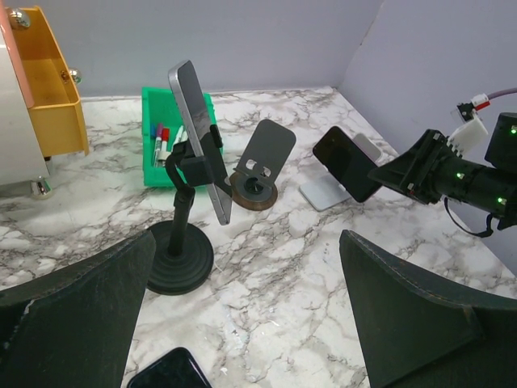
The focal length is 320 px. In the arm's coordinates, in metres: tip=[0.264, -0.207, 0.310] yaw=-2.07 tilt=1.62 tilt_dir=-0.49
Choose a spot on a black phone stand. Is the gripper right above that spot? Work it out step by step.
Black phone stand: pixel (183, 256)
Where the gripper would land: (180, 380)
Gap right in the picture ≈ -0.021 m
Gap up in the picture ≈ 0.150 m
Picture right, in the arm's axes = (cos(yaw), sin(yaw)) = (cos(-2.07), sin(-2.07)) = (-0.479, -0.878)
Picture up, in the arm's axes = (-sin(yaw), cos(yaw)) = (0.878, -0.479)
Move = gap right × picture right + gap up × picture up = -0.021 × (-0.479, -0.878) + 0.150 × (0.878, -0.479) = (0.142, -0.053) m
Goal = tip + move = (0.264, -0.207) + (0.142, -0.053) = (0.406, -0.260) m
Length of the move = √(0.142² + (-0.053)²) = 0.152 m
Lined up (within 0.02 m)? 0.152 ≥ 0.02, so no
